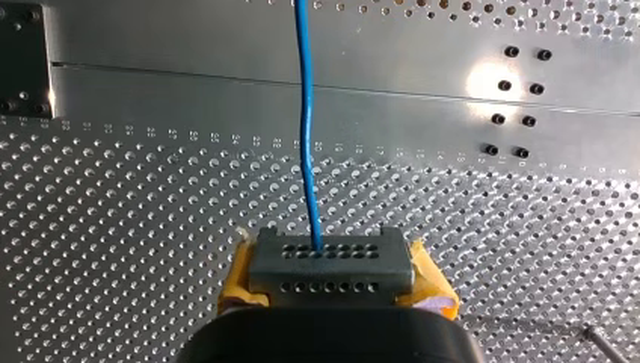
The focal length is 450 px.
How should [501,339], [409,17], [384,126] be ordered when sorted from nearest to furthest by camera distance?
[409,17] → [384,126] → [501,339]

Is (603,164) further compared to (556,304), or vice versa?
(556,304)

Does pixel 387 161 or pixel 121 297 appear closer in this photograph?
pixel 387 161

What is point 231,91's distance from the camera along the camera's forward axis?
1.389ft

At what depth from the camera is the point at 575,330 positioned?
1.658ft

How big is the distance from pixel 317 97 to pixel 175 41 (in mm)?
136

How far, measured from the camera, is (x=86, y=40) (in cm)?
40.9

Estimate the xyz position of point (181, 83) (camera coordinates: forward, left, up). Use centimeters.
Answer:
(42.1, 13.0, 10.2)

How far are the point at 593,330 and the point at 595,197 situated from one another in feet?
0.51

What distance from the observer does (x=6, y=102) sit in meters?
0.42

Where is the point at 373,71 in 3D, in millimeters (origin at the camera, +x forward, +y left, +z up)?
(419, -48, 113)

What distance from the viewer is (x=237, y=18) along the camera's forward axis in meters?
0.40

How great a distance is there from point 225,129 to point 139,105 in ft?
0.27

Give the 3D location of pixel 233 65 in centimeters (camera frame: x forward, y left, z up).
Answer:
(41.6, 8.1, 11.7)

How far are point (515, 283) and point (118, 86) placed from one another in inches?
17.49

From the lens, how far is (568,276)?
0.48m

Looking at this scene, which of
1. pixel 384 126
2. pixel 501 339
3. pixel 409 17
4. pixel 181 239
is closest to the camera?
pixel 409 17

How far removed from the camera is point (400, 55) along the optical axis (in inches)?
16.31

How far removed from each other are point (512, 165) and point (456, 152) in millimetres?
57

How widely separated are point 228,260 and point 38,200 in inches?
7.72

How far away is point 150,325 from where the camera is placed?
1.640 feet

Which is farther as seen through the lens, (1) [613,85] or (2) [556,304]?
(2) [556,304]

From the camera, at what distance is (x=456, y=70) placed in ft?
1.37
